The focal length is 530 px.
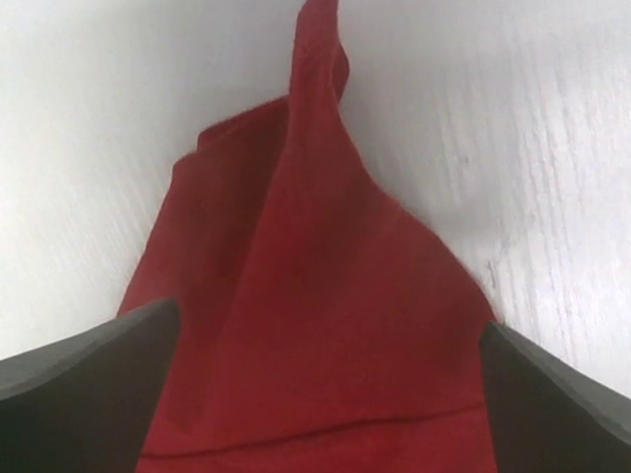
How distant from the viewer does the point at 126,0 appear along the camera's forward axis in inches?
6.47

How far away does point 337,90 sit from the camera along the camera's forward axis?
0.164 metres

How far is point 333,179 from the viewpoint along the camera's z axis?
0.558 ft

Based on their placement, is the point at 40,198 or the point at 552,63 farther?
the point at 40,198

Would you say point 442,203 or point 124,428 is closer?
point 124,428

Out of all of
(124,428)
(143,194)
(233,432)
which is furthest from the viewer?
(233,432)

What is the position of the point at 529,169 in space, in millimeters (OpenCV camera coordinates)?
(68, -21, 168)

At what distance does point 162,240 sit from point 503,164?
119mm

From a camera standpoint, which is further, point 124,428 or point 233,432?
point 233,432

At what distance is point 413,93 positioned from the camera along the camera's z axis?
0.163m

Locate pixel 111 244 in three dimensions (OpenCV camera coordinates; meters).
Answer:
(-0.075, 0.003, 0.195)

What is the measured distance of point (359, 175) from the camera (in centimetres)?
17.0

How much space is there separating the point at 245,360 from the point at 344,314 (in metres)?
0.044

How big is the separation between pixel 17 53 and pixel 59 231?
0.061 metres

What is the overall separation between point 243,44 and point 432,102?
6.0 centimetres

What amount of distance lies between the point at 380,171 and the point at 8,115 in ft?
0.418

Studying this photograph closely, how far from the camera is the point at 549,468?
95 millimetres

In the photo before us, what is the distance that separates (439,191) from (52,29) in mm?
133

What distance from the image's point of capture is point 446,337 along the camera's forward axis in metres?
0.191

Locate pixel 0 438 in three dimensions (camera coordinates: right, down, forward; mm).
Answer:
(-44, 28, 73)

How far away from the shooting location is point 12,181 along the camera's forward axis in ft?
0.628

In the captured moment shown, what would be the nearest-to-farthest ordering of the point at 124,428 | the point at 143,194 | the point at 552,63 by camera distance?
1. the point at 124,428
2. the point at 552,63
3. the point at 143,194

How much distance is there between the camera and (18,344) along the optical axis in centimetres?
21.7
